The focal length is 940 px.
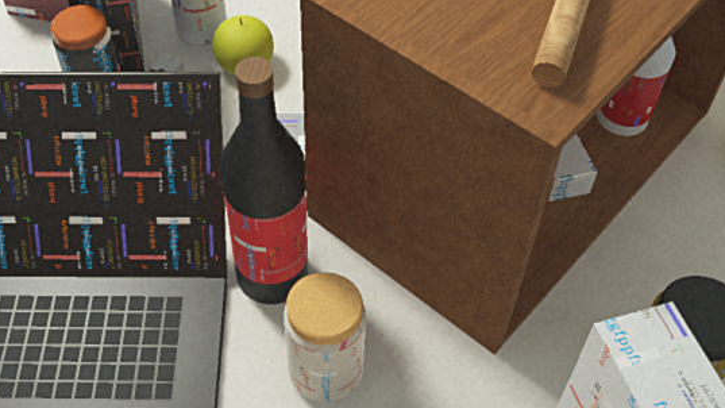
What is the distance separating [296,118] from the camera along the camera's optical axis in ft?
3.509

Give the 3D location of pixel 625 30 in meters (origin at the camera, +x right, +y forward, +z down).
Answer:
(0.207, 0.750, -0.137)

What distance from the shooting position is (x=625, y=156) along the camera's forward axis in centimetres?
106.9

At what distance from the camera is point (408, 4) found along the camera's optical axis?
76.3cm

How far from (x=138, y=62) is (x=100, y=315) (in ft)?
1.080

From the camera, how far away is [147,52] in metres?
1.167

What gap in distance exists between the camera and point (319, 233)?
1011 millimetres

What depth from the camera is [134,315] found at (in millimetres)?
930

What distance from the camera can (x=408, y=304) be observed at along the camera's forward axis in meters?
0.962

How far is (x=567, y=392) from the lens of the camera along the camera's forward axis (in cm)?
79.4

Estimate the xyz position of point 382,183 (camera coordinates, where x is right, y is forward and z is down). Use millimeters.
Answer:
(19, 870, -19)

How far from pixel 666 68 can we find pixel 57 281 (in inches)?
26.54

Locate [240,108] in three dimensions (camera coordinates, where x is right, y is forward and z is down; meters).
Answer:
(-0.100, 0.762, -0.078)

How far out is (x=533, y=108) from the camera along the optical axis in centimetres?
69.9
